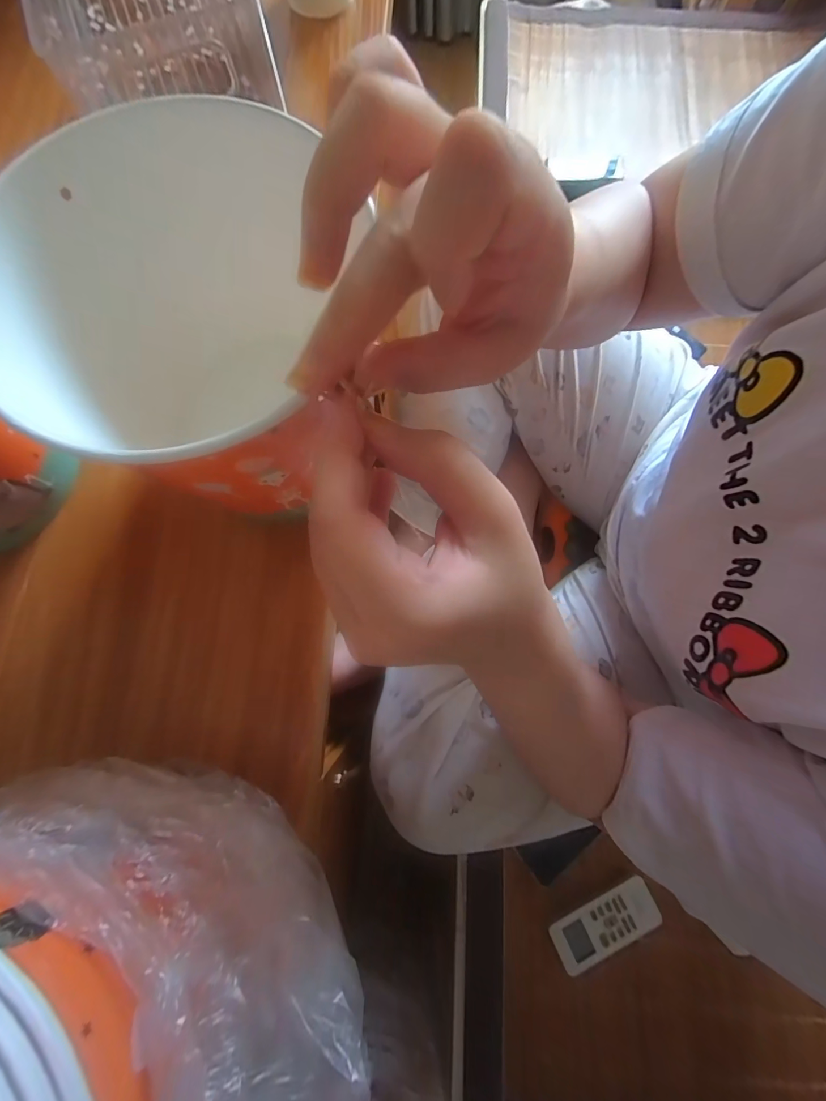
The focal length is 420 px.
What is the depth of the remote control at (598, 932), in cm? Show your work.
Opposite edges: (558, 954), (652, 897)
Actual size across the line of sight ≈ 13.4 cm
Size in the image = sqrt((652 - 558)^2 + (954 - 897)^2) = 110 px
Depth = focal length * actual size / size in the image = 420 * 13.4 / 110 = 51.2 cm
